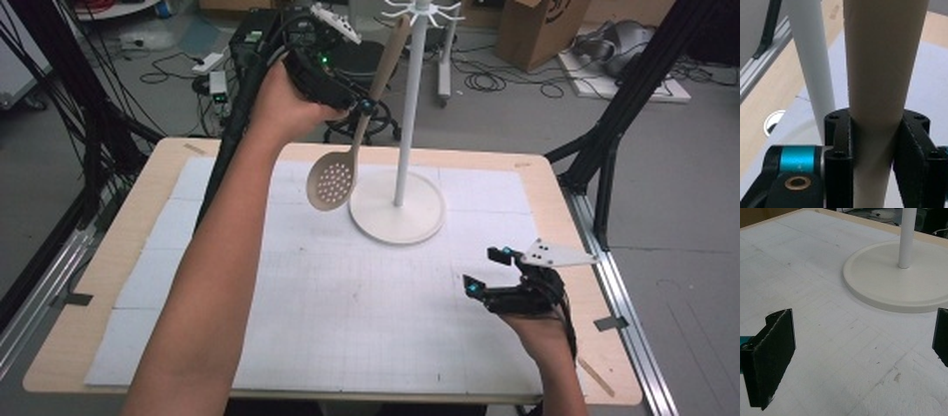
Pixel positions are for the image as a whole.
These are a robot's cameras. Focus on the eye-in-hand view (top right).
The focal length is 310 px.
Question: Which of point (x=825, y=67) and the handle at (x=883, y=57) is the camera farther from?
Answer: point (x=825, y=67)

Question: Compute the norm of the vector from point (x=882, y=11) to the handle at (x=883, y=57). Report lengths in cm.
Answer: 1.2cm

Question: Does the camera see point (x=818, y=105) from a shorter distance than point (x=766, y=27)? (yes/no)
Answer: yes

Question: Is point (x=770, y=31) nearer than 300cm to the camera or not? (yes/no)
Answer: yes

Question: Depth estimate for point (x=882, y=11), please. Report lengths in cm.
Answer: 6.8cm

